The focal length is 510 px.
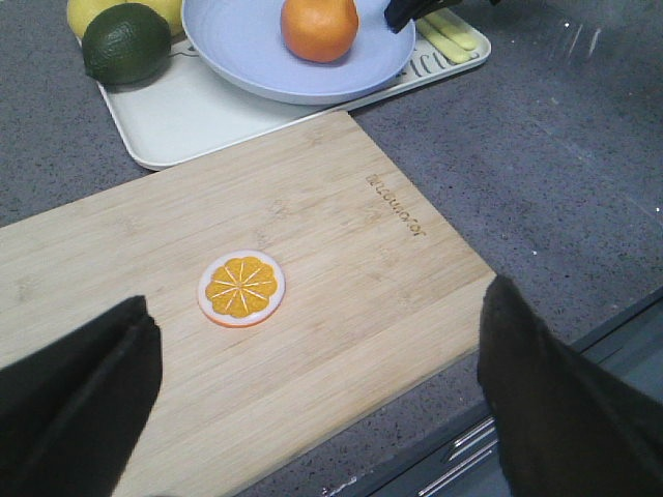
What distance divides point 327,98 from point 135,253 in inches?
8.38

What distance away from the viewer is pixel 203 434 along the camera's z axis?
28.0 cm

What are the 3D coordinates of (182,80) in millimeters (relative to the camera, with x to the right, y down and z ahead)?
(-147, -143, 503)

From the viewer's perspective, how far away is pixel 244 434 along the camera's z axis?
0.281 m

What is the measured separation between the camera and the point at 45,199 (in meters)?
0.402

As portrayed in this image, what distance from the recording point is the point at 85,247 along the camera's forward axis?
1.167 feet

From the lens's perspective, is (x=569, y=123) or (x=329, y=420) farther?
(x=569, y=123)

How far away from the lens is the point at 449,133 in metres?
0.459

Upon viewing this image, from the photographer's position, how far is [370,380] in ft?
0.995

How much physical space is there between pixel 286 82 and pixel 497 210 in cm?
24.1

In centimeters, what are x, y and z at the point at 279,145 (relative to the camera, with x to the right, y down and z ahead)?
(-4.5, -6.8, 42.8)

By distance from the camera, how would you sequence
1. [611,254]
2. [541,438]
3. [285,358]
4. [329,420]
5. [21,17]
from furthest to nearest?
[21,17], [611,254], [285,358], [329,420], [541,438]

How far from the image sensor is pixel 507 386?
9.6 centimetres

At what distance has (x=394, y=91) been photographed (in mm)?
486

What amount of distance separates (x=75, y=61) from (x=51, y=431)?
0.539 metres

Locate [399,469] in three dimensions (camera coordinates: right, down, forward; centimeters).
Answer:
(3.9, 14.1, 29.6)

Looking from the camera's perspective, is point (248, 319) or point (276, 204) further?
point (276, 204)

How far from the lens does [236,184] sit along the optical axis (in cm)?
39.8

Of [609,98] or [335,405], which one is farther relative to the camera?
[609,98]

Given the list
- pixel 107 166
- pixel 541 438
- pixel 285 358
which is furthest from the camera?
pixel 107 166

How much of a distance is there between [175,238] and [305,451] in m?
0.172

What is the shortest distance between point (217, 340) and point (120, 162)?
0.200 m
